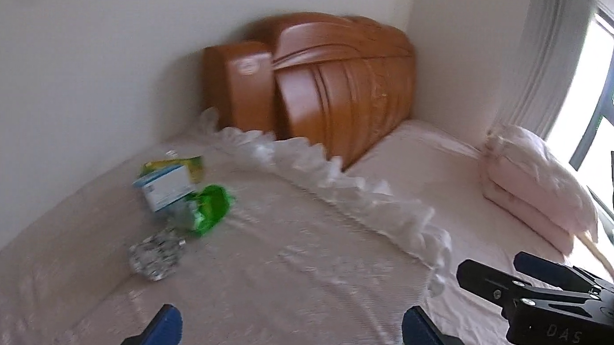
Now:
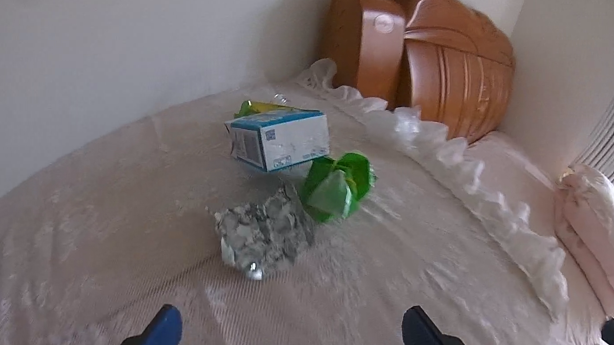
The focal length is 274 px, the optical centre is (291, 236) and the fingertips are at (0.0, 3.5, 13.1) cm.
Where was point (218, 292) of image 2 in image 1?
[137, 293]
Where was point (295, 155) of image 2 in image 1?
[170, 197]
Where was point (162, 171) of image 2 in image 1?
[96, 226]
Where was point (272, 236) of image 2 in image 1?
[166, 252]
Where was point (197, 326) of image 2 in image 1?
[127, 317]
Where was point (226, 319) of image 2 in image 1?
[144, 308]
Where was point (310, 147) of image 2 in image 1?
[179, 189]
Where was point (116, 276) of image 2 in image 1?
[77, 297]
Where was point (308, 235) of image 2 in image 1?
[189, 247]
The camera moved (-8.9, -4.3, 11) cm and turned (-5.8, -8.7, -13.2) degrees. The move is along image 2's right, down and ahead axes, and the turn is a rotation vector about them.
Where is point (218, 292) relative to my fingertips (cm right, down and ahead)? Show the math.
Same point in image 1: (137, 293)
Lens distortion: significant, but it mostly cancels in the depth
Without the rotation = (137, 293) rotated by (5.8, 8.7, 13.2) degrees = (184, 233)
Shift in y = 233 − 292 = -59 px
Pixels from centre = 233 − 236 = -3 px
Depth = (focal length × move down − pixels from centre × move ahead) / shift = (274 × (-4.3) − (-3) × 11) / (-59) = (-1178.2 − (-33)) / (-59) = -1145.2 / (-59) = 19.4 cm
Right of the camera ≈ -5.4 cm
Down from the camera ≈ 4.2 cm
Offset = (right, down, depth) − fingertips = (-5.4, 4.2, 19.4) − (0.0, 3.5, 13.1) = (-5.4, 0.7, 6.3) cm
Would the fingertips close on that exact spot? no
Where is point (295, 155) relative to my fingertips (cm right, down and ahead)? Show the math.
Same point in image 1: (170, 197)
Lens distortion: too large to triangulate
Depth ≈ 22.4 cm
Right of the camera ≈ 0.4 cm
Down from the camera ≈ -6.9 cm
Offset = (right, down, depth) − fingertips = (0.4, -6.9, 22.4) − (0.0, 3.5, 13.1) = (0.4, -10.4, 9.3) cm
Would the fingertips close on that exact spot? no
